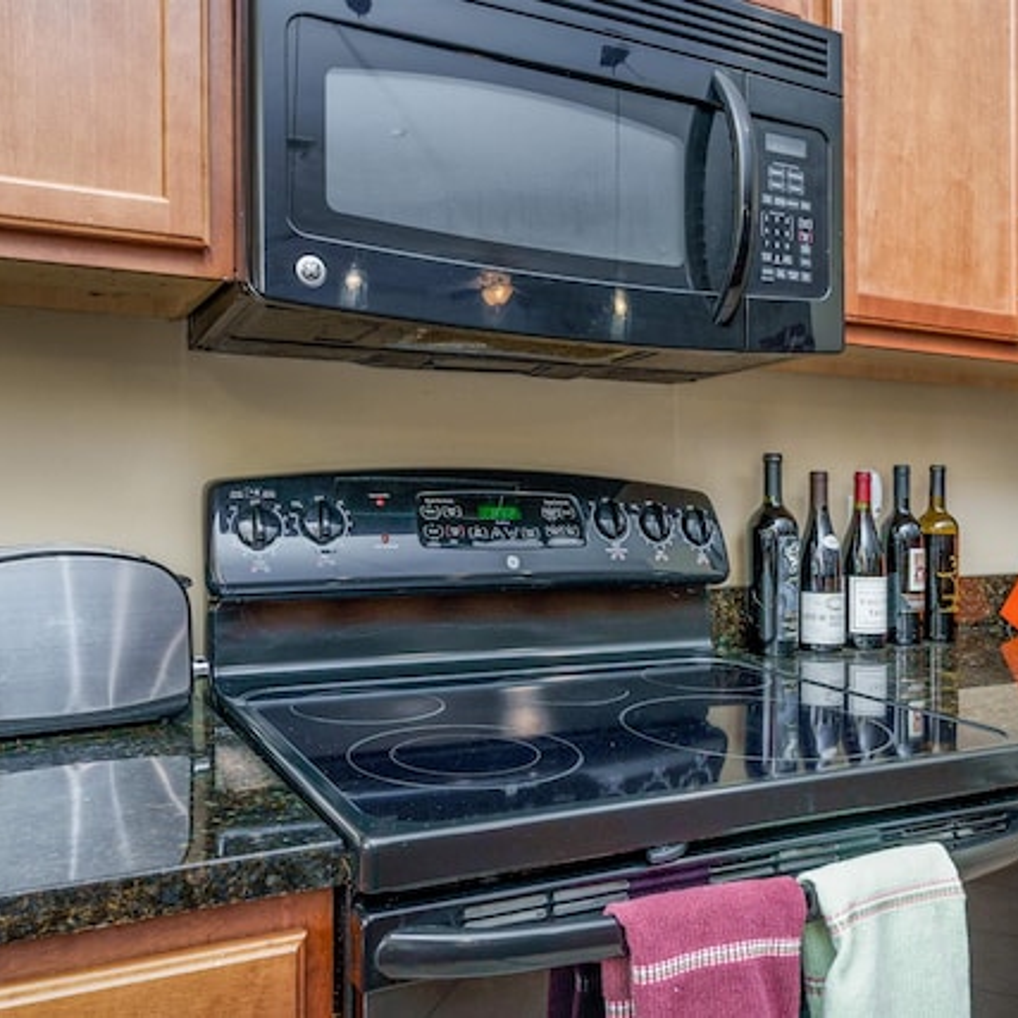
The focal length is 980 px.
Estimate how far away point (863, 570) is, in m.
1.591
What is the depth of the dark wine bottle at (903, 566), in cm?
164.6
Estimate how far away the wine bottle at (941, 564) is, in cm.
169.9
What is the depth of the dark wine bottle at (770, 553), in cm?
153.1
